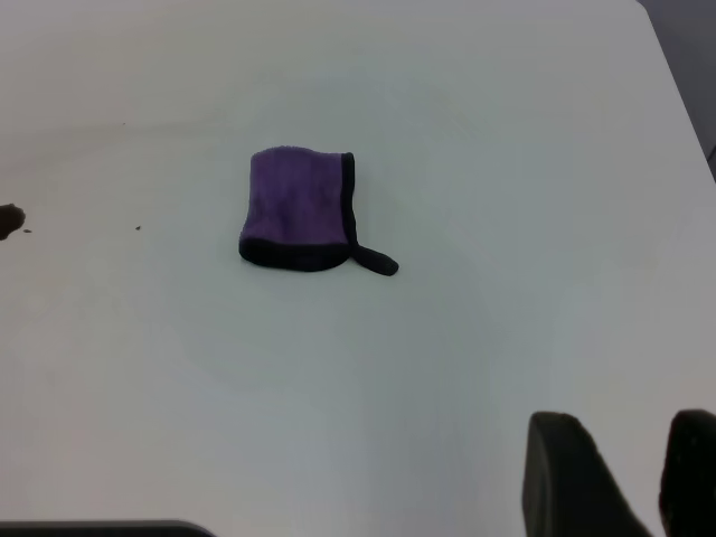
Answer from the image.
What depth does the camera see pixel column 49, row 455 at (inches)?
18.7
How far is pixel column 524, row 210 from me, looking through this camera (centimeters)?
59.9
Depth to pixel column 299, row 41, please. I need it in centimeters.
72.6
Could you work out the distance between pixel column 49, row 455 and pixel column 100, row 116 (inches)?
13.2
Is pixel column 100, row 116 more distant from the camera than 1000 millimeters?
no
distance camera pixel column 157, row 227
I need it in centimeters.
58.7
